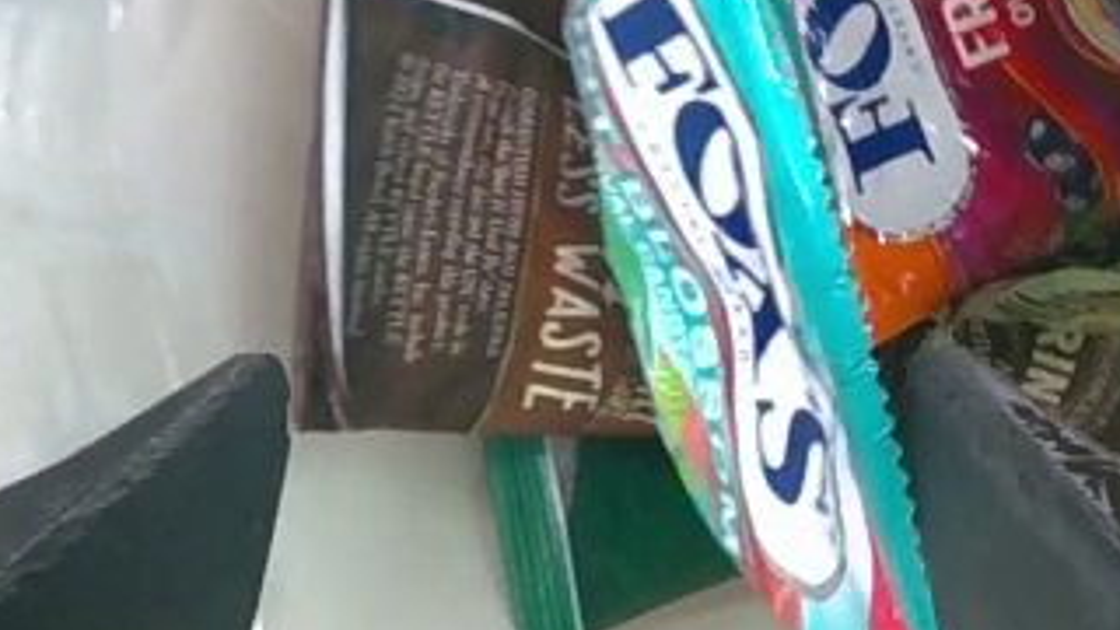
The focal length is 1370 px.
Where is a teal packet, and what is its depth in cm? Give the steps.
Location: (603, 544)
Edges: (540, 437), (633, 618)
Apparent span = sqrt((633 - 540)^2 + (618 - 437)^2) = 203 px
True span: about 4.2 cm
Depth = focal length * true span / apparent span = 1370 * 4.2 / 203 = 28.3 cm
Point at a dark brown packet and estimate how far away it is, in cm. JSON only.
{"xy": [463, 316], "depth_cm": 25.1}
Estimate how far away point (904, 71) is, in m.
0.252
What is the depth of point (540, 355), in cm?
26.6
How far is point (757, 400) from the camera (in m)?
0.154
